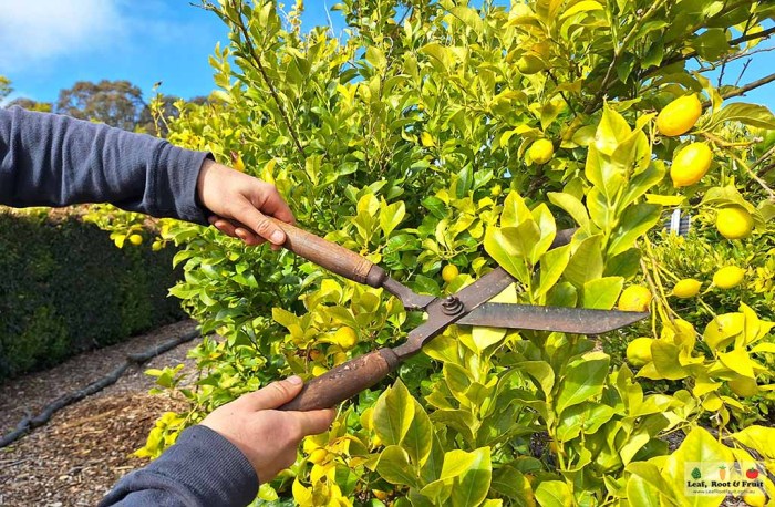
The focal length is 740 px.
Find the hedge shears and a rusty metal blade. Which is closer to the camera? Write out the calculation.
Hedge shears: pixel (435, 312), depth ≈ 107.3 cm
Rusty metal blade: pixel (551, 319), depth ≈ 89.5 cm
Compare the depths: 89.5 < 107.3
Answer: rusty metal blade
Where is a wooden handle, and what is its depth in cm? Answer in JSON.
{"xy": [344, 381], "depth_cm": 103.2}
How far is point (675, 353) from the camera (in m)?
0.839
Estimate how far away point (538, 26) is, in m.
1.093
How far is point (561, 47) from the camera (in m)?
1.119
